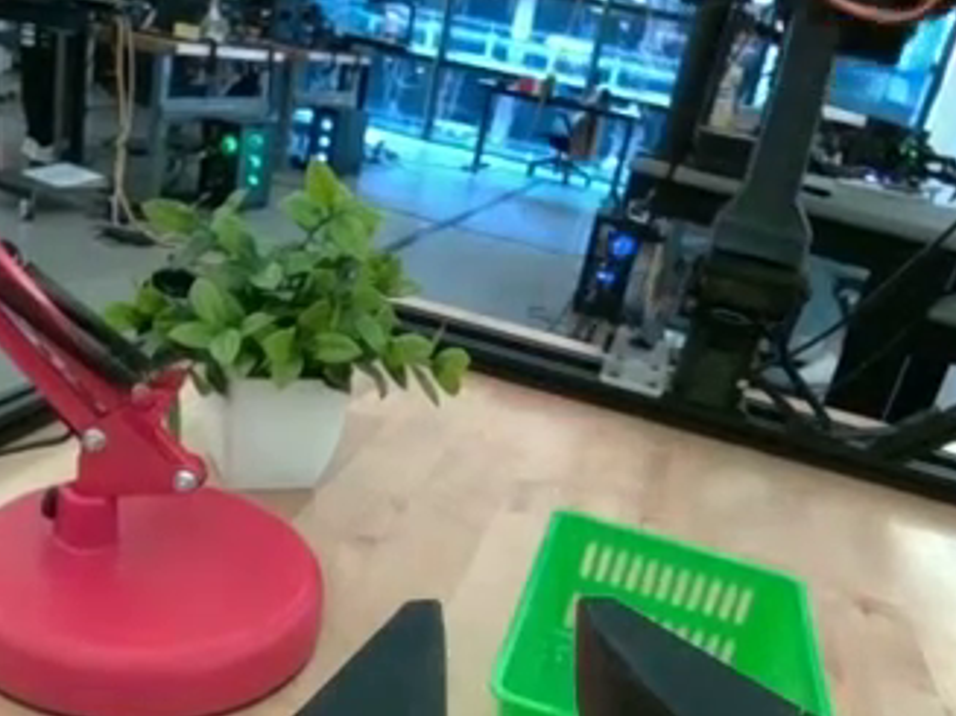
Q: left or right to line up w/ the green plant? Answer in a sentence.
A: In the photo, the green plant is found to the left of the gripper.
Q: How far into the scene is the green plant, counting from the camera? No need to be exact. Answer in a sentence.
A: The range from the camera to the green plant is 44 cm.
